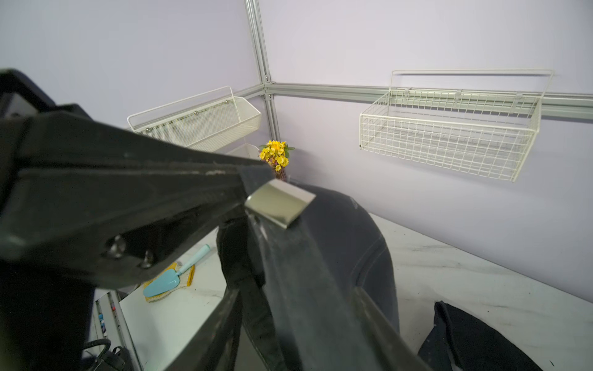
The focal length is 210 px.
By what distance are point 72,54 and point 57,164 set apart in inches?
24.24

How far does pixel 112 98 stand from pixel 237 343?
0.66 m

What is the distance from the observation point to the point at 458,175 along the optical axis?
52.6 cm

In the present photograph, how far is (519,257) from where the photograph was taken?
1.697 feet

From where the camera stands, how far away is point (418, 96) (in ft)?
1.58

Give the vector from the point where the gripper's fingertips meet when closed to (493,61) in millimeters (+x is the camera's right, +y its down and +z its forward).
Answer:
(378, -260, 295)

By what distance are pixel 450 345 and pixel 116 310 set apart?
82.4cm

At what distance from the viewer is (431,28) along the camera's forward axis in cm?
42.8

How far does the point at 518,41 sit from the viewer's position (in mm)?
359

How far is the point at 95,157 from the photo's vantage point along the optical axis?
69 mm

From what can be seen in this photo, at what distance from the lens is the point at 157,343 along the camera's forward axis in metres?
0.51

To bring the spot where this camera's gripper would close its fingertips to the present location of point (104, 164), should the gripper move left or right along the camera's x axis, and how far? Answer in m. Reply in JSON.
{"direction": "left", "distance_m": 0.064}

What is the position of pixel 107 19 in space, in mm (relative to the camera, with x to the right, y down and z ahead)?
(-426, -345, 473)

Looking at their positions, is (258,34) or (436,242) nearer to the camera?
(436,242)

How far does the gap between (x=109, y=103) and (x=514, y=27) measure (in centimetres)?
85.5

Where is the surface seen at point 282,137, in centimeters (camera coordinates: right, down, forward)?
(-4.6, -18.3, 93.1)

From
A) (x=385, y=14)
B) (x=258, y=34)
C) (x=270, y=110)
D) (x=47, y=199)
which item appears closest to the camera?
(x=47, y=199)

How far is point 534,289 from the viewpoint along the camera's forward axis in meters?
0.48

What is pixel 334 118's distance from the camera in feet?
2.29

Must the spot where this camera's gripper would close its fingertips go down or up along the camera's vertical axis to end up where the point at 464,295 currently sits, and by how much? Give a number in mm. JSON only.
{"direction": "down", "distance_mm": 205}

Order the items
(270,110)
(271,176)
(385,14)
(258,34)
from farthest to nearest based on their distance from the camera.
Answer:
1. (270,110)
2. (258,34)
3. (385,14)
4. (271,176)

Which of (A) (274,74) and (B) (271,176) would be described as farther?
(A) (274,74)

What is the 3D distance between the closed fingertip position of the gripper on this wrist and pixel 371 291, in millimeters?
35

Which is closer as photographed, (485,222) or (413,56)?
(413,56)

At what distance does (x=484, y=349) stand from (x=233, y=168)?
0.59 metres

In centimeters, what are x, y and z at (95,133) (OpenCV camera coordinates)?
(-6.8, -1.5, 7.1)

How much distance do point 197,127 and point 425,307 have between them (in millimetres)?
774
